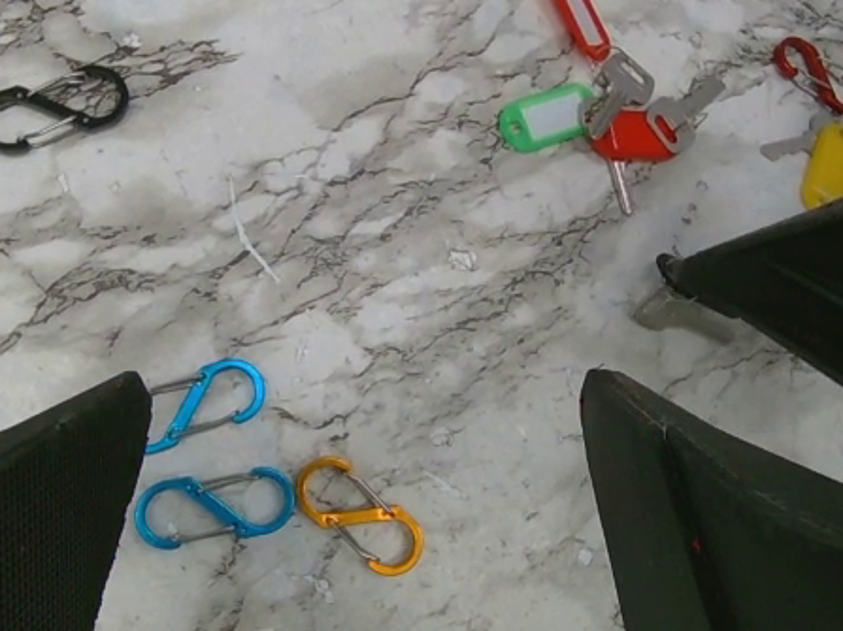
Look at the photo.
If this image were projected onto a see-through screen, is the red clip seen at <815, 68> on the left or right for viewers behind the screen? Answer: Left
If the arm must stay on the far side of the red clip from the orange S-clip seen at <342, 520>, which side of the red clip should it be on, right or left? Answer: Right
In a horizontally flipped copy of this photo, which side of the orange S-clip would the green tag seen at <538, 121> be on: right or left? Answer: Left
